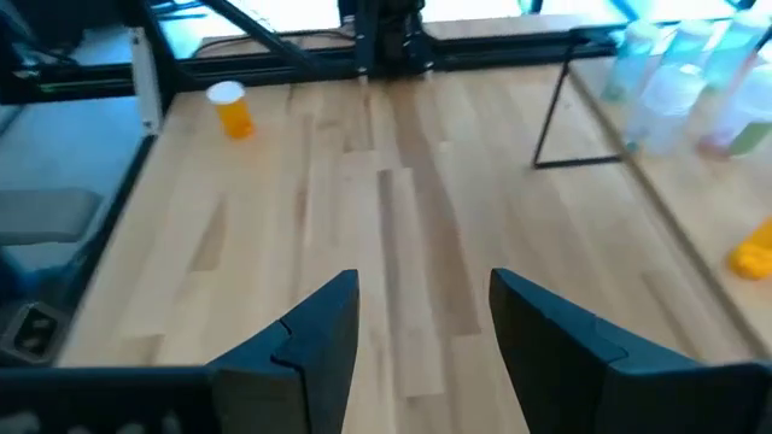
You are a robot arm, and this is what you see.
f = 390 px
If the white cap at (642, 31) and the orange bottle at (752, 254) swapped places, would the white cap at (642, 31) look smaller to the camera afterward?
No
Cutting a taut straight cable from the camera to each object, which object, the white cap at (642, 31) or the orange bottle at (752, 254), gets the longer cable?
The white cap
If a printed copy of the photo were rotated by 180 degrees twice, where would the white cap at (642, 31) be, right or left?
Right
